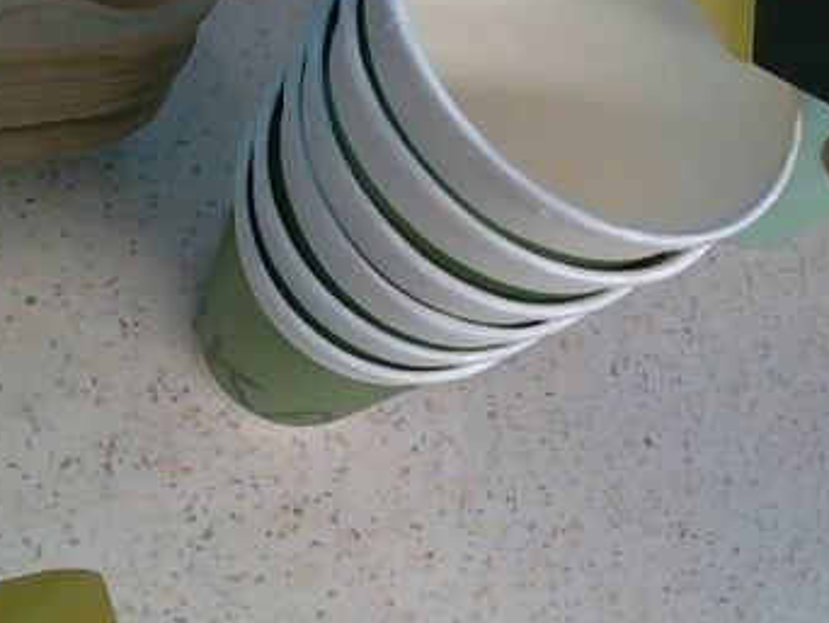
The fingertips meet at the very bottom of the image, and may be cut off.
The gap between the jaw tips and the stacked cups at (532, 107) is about 14 cm.
